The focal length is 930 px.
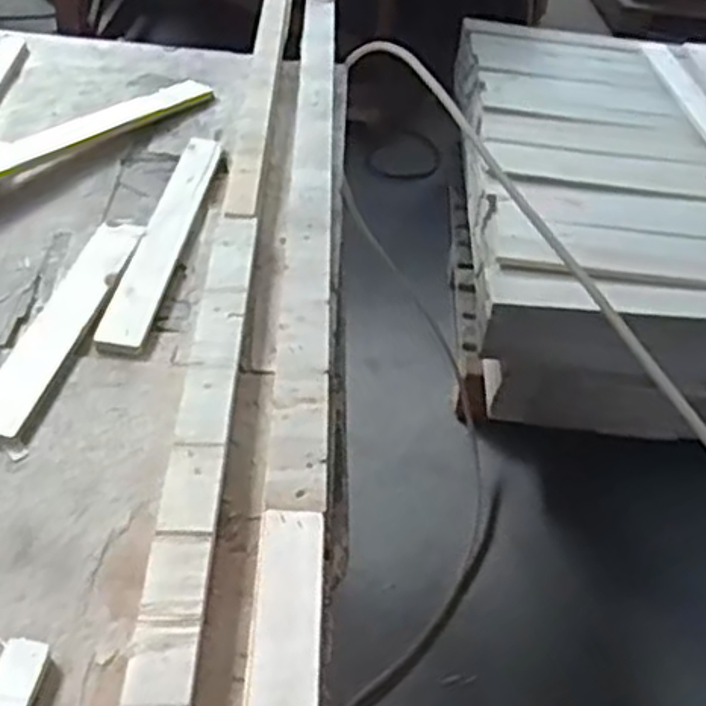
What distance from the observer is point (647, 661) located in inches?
58.94

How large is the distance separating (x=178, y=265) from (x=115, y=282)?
0.265 feet

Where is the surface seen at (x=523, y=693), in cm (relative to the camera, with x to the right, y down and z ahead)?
(25.3, 50.6, 141.0)

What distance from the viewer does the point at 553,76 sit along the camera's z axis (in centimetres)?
205.7

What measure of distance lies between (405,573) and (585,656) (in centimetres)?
30.7

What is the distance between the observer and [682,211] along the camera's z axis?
1.732m

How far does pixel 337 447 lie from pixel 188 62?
83.0cm

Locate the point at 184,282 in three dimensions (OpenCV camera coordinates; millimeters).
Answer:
(-202, -84, 1095)

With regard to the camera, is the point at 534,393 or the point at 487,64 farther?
the point at 487,64

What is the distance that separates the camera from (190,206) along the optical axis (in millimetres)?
1191

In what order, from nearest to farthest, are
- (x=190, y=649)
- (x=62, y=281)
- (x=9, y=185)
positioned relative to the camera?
(x=190, y=649) → (x=62, y=281) → (x=9, y=185)

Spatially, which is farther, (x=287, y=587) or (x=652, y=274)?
(x=652, y=274)

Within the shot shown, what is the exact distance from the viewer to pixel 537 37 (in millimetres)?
2159

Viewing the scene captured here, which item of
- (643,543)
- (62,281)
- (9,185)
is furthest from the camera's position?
(643,543)

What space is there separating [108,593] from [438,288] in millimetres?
1635

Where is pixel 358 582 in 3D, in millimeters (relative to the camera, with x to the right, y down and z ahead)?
(8, 365, 1491)

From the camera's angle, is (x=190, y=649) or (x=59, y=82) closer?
(x=190, y=649)

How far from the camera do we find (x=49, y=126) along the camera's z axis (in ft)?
4.208

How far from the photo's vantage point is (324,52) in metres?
1.473

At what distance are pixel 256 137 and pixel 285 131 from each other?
8.3 cm

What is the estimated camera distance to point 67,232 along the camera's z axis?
3.726 ft

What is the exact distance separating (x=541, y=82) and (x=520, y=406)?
79.9 centimetres

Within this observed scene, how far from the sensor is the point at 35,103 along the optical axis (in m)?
1.368
